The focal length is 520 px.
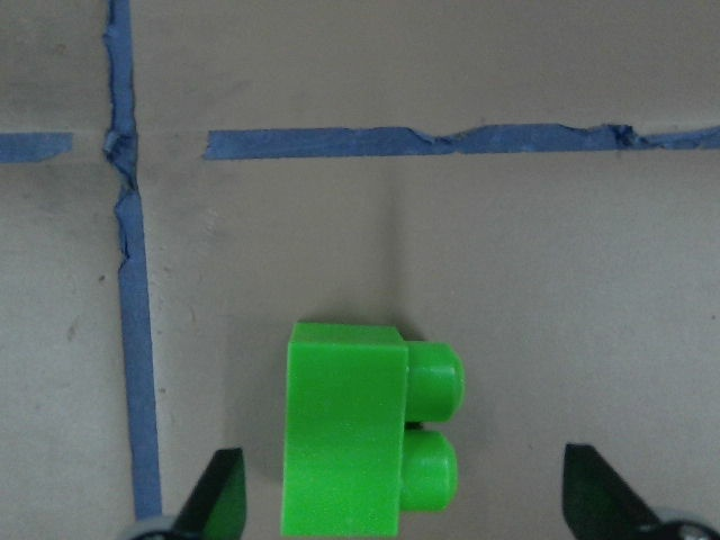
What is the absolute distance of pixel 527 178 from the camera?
0.19 meters

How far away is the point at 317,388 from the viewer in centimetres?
16.1

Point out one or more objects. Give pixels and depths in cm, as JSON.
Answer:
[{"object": "brick", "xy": [348, 444], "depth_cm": 16.3}]

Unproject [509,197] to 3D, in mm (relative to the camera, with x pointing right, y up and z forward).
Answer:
(54, 27, 191)

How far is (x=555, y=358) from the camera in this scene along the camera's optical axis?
0.20m

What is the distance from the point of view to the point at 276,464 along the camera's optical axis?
0.20 metres

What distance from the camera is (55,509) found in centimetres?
19.4

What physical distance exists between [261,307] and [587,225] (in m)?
0.12

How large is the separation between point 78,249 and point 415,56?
137mm

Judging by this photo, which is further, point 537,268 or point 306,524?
point 537,268

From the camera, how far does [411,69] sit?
0.18m

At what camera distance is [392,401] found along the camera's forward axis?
163 mm

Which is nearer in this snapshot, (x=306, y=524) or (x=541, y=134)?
(x=306, y=524)

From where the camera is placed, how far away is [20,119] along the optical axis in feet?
0.59

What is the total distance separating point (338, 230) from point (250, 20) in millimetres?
78

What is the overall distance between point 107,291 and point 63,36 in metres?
0.09

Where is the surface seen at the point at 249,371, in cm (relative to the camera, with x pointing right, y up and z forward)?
(-4.2, -3.7, 19.3)
